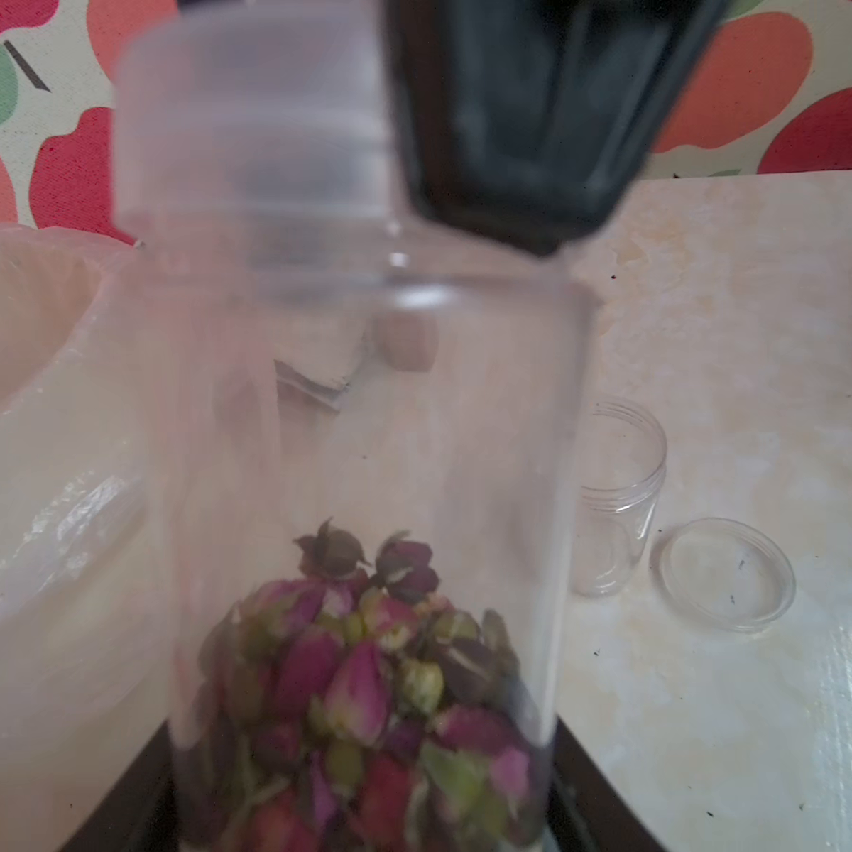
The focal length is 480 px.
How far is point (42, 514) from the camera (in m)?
0.158
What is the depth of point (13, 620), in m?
0.154
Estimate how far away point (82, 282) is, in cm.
22.8
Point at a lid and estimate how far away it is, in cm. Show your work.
Location: (728, 578)
Edge pixels: (705, 622), (749, 527)
Apparent size = √((749 − 705)² + (622 − 527)²) = 105 px
True size ≈ 7.0 cm
Distance = focal length × true size ÷ apparent size = 480 × 7.0 ÷ 105 = 32.0 cm
